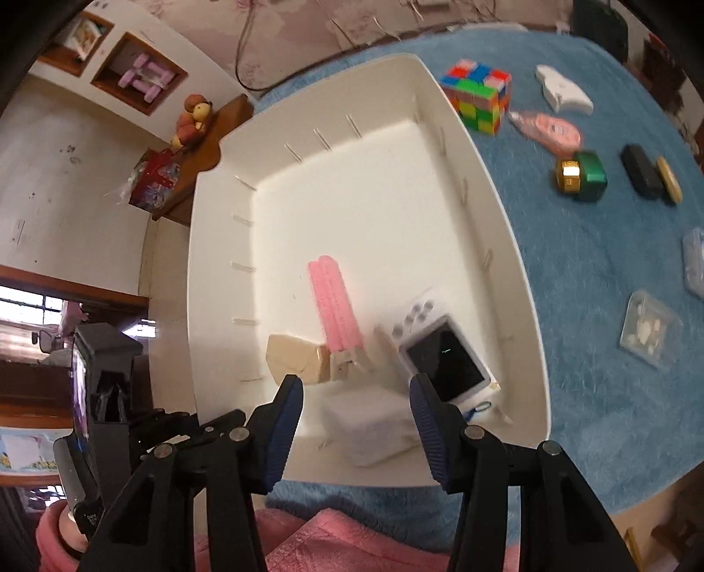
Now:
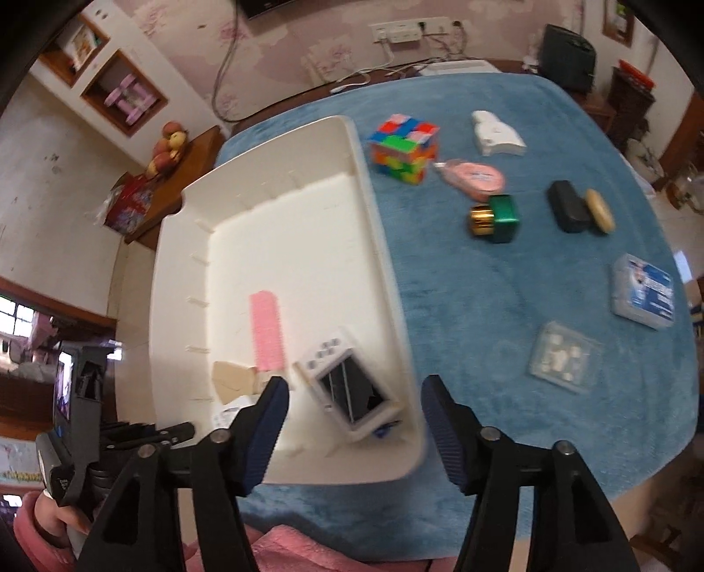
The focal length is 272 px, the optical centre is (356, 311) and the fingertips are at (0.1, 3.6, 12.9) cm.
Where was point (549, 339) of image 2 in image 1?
[636, 309]
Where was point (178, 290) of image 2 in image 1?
[218, 255]
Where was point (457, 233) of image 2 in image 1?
[543, 189]
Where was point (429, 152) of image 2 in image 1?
[504, 100]
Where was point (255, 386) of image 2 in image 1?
[325, 366]
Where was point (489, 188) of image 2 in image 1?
[568, 144]
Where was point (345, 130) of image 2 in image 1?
[417, 67]
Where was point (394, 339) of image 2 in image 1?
[491, 303]
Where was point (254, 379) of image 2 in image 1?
[320, 356]
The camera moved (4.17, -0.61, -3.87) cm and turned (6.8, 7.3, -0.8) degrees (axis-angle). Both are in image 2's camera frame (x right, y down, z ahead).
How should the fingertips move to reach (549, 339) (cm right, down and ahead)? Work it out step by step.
Same point in image 1: (636, 309)
Lens distortion: too large to triangulate
Depth ~ 20.4 cm
Right of the camera ~ 17.9 cm
Down from the camera ~ 2.6 cm
Offset = (right, down, depth) - fingertips = (17.9, 2.6, 20.4) - (0.1, 3.6, 12.9) = (17.8, -1.0, 7.5) cm
Would closing now pinch that exact spot? no
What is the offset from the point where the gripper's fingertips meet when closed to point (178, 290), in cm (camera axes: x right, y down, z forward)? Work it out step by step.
Same point in image 1: (218, 255)
Lens distortion: too large to triangulate
Depth ~ 27.0 cm
Right of the camera ~ -20.9 cm
Down from the camera ~ -2.4 cm
Offset = (right, down, depth) - fingertips = (-20.9, -2.4, 27.0) - (0.1, 3.6, 12.9) = (-21.0, -6.0, 14.1) cm
Would closing now pinch that exact spot? no
